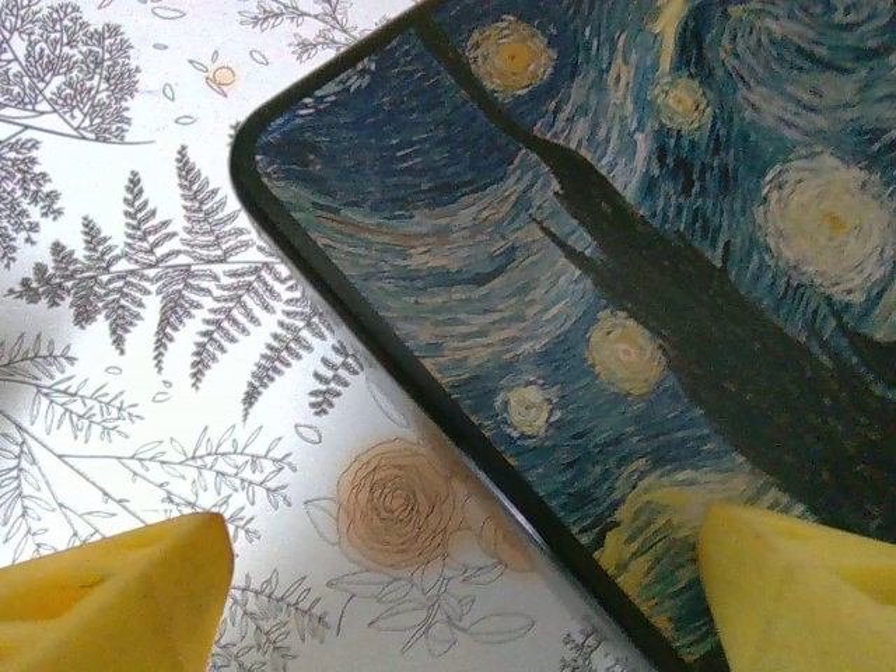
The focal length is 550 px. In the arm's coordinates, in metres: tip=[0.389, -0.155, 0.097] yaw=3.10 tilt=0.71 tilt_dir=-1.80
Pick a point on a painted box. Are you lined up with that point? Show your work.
Painted box: at (629, 279)
Going straight down, the gripper lands at: (421, 507)
Offset right in the picture ≈ 0.032 m
Offset up in the picture ≈ 0.046 m
Picture right, in the arm's axes = (cos(yaw), sin(yaw)) = (cos(3.10), sin(3.10)) = (-0.999, 0.042)
Picture up, in the arm's axes = (-sin(yaw), cos(yaw)) = (-0.042, -0.999)
Move = offset right × picture right + offset up × picture up = 0.032 × (-0.999, 0.042) + 0.046 × (-0.042, -0.999) = (-0.034, -0.045) m
New position = tip + move = (0.389, -0.155) + (-0.034, -0.045) = (0.355, -0.200) m
Distance to move = √((-0.034)² + (-0.045)²) = 0.056 m
Lined up (within 0.02 m)? 0.056 ≥ 0.02, so no
